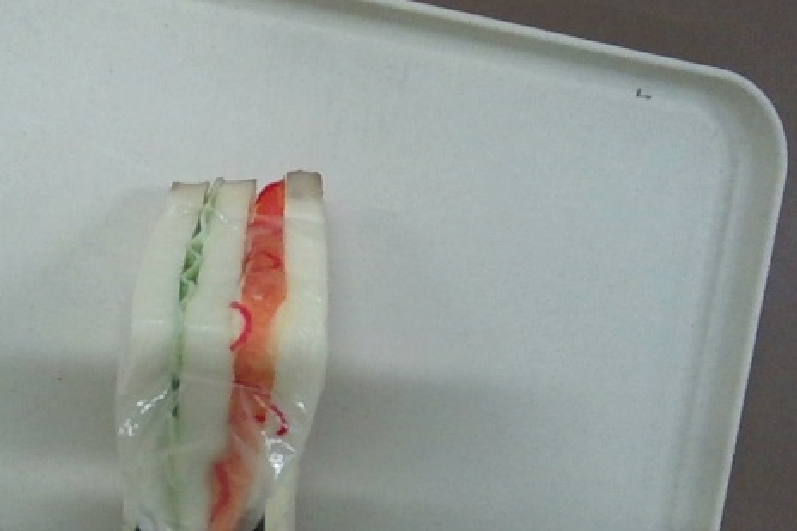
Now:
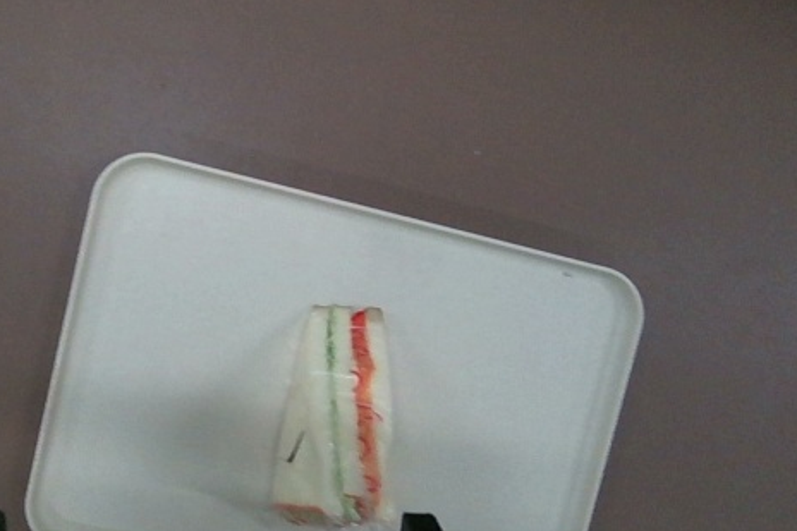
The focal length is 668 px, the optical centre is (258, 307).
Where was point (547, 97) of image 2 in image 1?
out of view
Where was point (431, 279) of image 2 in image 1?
[393, 116]
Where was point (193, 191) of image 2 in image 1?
out of view
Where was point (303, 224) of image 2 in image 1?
[124, 18]
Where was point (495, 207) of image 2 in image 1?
out of view
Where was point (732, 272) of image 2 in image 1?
out of view
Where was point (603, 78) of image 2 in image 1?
out of view
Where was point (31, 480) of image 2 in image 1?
out of view
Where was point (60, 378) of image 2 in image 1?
out of view
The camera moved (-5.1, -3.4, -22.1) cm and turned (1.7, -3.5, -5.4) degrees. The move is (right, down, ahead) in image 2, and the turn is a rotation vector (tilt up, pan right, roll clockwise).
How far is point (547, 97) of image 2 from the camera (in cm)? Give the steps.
Match in image 1: out of view, so can't triangulate
Depth by eye ~ 44.9 cm
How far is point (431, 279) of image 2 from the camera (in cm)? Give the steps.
Match in image 1: (393, 116)
Lens distortion: small
With the camera's turn undone = (393, 116) rotated by (-1.7, 3.5, 5.4) degrees = (451, 150)
Disparity in y = 150 - 279 = -129 px
Pixels from centre = 150 - 307 = -157 px
Depth = (focal length * move down - pixels from centre * move ahead) / disparity = (668 * (-3.4) - (-157) * (-22.1)) / (-129) = (-2271.2 - 3469.7) / (-129) = -5740.9 / (-129) = 44.5 cm
